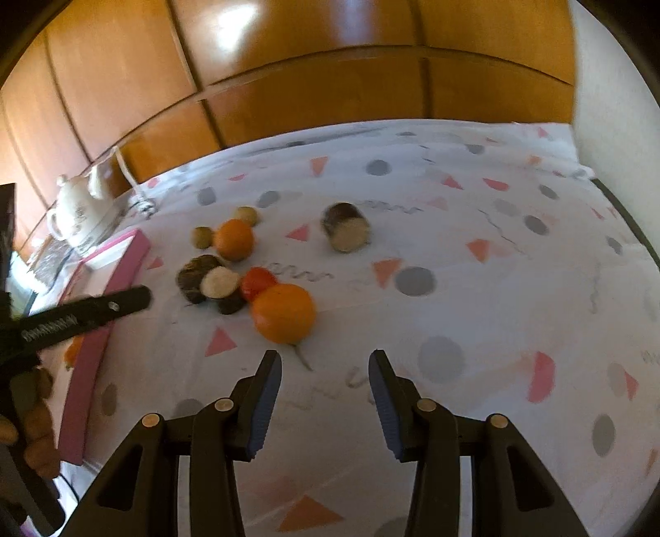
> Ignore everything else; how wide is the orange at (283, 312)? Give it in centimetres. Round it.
About 4 cm across.
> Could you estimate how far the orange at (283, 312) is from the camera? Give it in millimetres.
The camera is 147 mm from the orange at (283, 312).
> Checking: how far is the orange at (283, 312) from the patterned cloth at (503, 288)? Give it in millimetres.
Approximately 158 mm.
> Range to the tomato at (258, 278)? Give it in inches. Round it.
Close to 7 in.
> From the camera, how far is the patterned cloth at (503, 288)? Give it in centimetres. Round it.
Looks like 16 cm.
